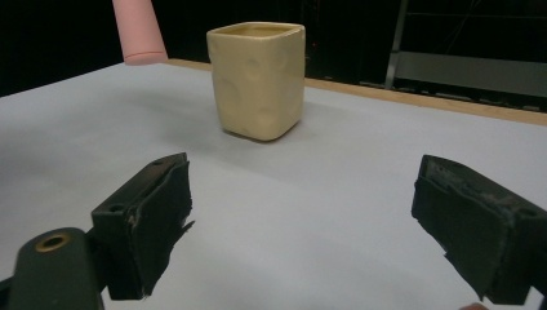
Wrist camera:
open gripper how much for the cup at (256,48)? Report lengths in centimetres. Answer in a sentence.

Width-wise, the cup at (256,48) comes in at 10 centimeters.

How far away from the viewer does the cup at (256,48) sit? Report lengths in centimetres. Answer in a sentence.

From where the picture was taken, the cup at (256,48) is about 25 centimeters away.

